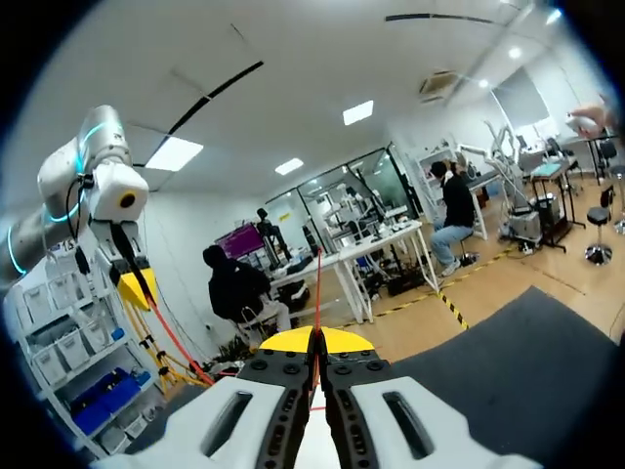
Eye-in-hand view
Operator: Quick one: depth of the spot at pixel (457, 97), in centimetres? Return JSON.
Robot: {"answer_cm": 301.8}
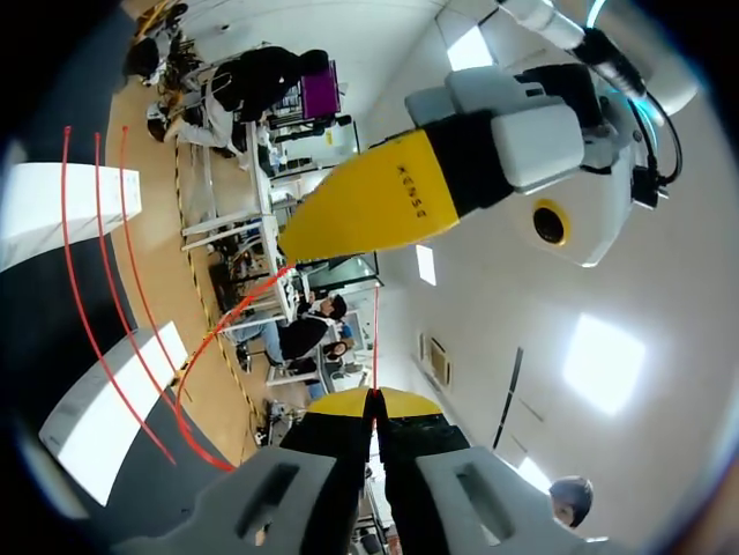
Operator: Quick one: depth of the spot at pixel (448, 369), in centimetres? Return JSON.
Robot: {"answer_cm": 365.9}
